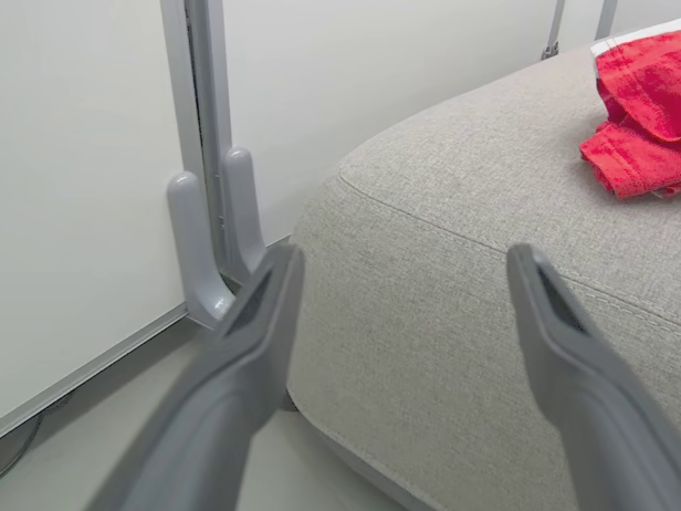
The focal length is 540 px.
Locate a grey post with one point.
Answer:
(205, 116)

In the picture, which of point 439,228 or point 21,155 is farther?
point 21,155

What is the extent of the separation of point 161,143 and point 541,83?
38.6 cm

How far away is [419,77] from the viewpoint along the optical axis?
3.014ft

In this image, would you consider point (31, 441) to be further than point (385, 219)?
Yes

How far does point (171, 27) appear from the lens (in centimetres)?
52.5

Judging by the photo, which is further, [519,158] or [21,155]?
[21,155]

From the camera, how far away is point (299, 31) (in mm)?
662

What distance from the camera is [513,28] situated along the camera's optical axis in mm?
1154

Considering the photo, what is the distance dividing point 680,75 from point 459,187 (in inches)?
6.04

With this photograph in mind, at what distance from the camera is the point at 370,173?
15.69 inches

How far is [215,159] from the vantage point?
0.649 meters

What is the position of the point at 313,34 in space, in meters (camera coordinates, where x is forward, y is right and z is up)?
(0.681, -0.034, 0.279)

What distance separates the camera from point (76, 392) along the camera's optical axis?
67.7cm

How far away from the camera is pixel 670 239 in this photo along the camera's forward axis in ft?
0.936

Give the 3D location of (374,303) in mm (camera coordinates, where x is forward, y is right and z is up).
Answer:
(367, 23, -32)

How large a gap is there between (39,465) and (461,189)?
0.516 m

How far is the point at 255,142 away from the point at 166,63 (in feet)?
0.535
